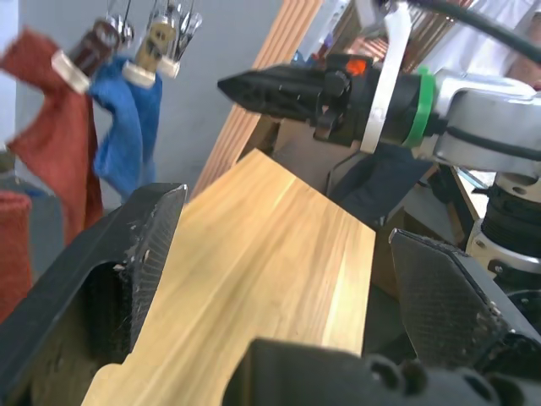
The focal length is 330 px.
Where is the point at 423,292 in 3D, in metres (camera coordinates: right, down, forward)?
(0.039, 0.022, 0.084)

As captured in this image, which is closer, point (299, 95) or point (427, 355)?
point (427, 355)

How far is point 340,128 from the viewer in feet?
0.685

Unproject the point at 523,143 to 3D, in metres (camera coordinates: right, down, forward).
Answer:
(0.145, -0.034, 0.187)

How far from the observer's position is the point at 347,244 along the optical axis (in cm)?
53.7

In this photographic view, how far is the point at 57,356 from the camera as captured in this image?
2.01 inches

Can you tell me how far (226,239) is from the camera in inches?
19.01

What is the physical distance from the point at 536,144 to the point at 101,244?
22.5 centimetres

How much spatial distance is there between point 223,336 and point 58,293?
346mm

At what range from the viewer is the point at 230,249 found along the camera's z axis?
0.472 m

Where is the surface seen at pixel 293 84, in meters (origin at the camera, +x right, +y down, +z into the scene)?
(0.015, -0.072, 0.202)

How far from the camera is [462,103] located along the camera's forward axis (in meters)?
0.192

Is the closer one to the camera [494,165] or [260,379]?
[260,379]

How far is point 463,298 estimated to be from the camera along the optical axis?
70 mm

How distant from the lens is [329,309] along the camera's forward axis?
44.0 centimetres

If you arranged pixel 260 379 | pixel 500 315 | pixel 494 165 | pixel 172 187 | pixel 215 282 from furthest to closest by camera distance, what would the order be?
pixel 215 282 > pixel 494 165 > pixel 172 187 > pixel 500 315 > pixel 260 379

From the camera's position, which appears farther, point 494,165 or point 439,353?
point 494,165

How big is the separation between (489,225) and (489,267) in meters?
0.033

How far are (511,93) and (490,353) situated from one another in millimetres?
179

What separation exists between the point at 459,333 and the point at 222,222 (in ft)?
1.468

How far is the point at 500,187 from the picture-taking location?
0.767ft

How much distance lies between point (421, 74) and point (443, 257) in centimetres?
16.1

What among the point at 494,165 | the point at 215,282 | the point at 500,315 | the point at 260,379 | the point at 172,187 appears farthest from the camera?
the point at 215,282
